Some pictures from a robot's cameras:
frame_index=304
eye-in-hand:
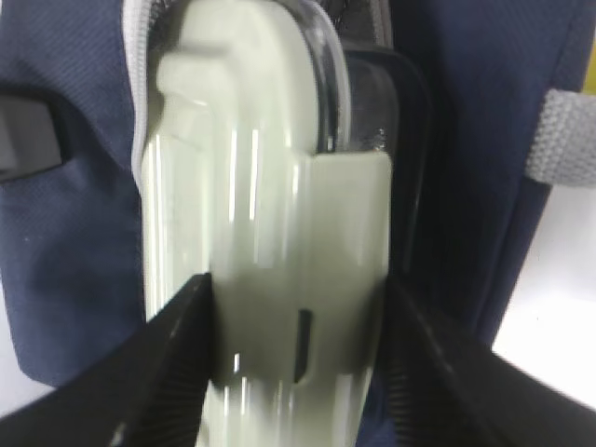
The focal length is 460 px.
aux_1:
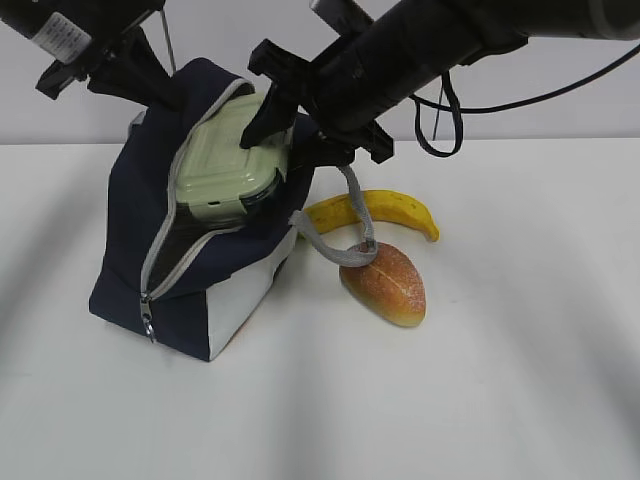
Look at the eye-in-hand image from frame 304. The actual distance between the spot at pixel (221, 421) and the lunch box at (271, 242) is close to 0.049 m.
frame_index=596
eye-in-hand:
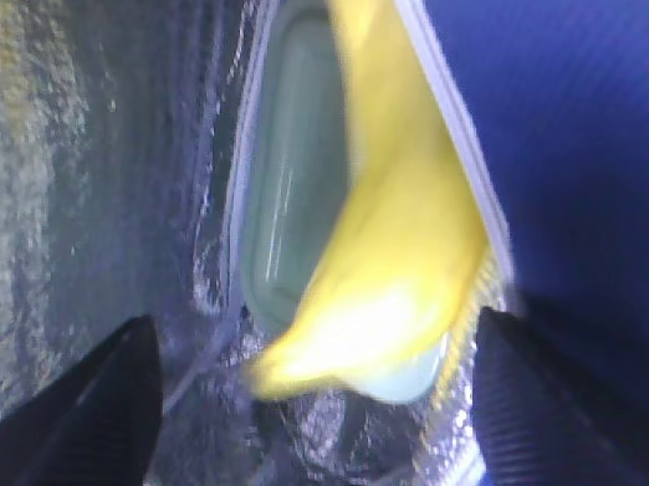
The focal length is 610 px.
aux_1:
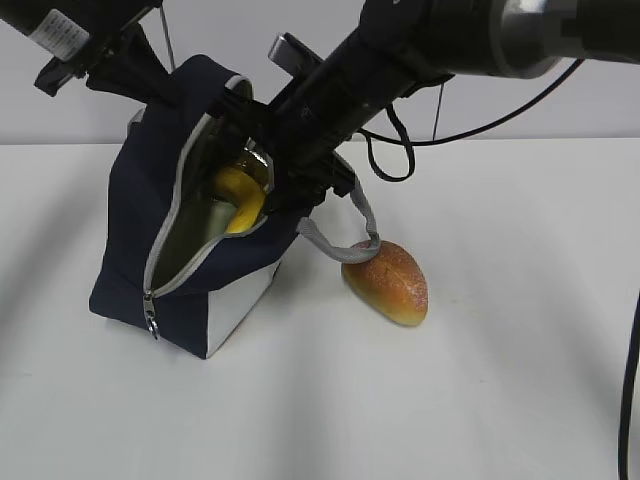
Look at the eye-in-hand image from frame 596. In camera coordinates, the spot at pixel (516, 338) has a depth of 0.103 m.
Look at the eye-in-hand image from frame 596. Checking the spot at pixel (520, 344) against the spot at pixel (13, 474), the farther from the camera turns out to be the spot at pixel (520, 344).
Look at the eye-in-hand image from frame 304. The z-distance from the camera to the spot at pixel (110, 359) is 0.079 m.
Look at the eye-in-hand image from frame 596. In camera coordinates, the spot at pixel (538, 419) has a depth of 0.091 m.
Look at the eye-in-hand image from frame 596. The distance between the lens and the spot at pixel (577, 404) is 0.085 m.
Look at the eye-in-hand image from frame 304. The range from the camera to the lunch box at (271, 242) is 0.094 m.
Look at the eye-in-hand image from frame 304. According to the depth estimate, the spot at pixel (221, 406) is 0.110 m from the camera.
